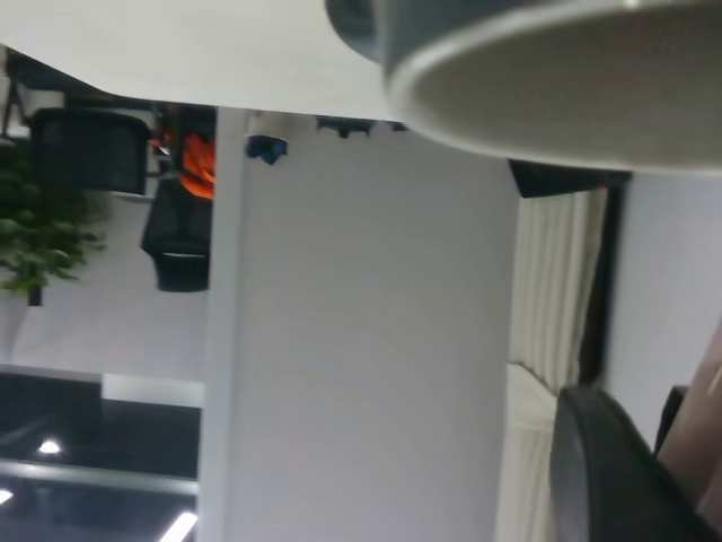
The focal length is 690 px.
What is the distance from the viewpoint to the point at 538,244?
4.510 feet

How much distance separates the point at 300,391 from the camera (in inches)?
67.26

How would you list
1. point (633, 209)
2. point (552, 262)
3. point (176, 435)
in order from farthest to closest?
point (176, 435)
point (552, 262)
point (633, 209)

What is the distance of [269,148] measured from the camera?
1.650m

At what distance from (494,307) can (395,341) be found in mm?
252

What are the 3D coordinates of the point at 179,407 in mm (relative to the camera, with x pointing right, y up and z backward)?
(-1868, -1269, -6886)

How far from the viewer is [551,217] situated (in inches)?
52.56

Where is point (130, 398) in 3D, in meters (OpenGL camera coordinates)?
(-2.424, -1.211, -7.086)

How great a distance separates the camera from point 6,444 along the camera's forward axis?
6.988 meters

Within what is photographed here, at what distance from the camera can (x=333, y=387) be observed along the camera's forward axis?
1701 mm

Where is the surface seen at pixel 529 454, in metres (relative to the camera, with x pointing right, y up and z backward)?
(0.324, -0.353, -1.398)

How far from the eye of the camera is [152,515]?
6.806m

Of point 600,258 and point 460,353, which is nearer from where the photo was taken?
point 600,258

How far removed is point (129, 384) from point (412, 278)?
607.1 cm

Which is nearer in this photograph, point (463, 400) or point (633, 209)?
point (633, 209)

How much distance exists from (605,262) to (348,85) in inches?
35.04

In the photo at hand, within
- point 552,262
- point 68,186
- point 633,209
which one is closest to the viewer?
point 633,209

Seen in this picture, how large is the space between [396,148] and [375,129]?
68mm

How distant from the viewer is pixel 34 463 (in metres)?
6.965

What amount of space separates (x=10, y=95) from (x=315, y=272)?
103.21 inches

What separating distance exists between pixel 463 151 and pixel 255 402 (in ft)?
2.605

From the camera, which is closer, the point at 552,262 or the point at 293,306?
the point at 552,262

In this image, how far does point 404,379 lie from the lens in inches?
66.36
